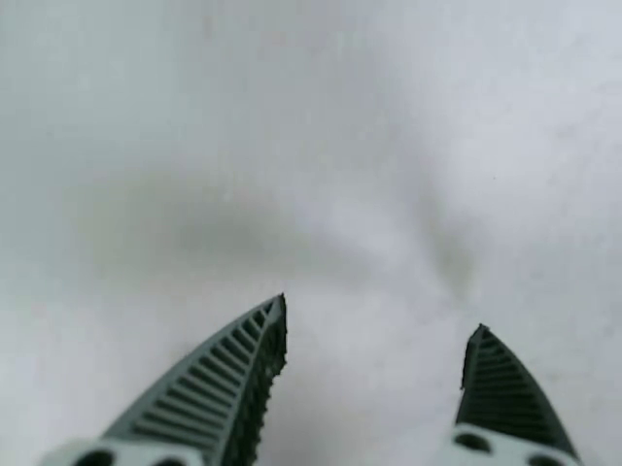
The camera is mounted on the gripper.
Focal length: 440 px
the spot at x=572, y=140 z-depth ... 146 millimetres
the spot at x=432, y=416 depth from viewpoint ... 161 millimetres
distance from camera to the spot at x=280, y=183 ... 146 millimetres
